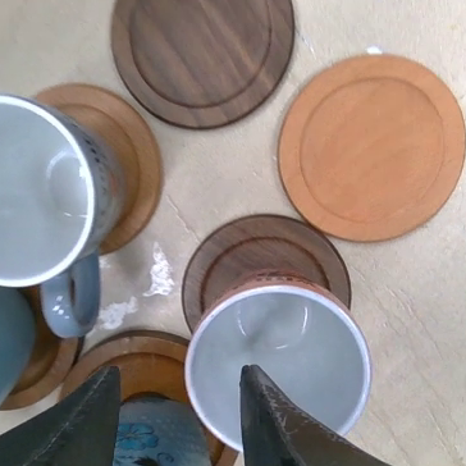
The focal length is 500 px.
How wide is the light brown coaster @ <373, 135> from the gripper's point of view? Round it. roughly 9 centimetres
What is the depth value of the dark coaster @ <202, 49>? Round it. roughly 24 centimetres
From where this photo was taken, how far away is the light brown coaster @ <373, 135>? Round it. roughly 24 centimetres
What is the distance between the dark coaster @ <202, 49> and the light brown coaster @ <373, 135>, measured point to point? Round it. roughly 9 centimetres
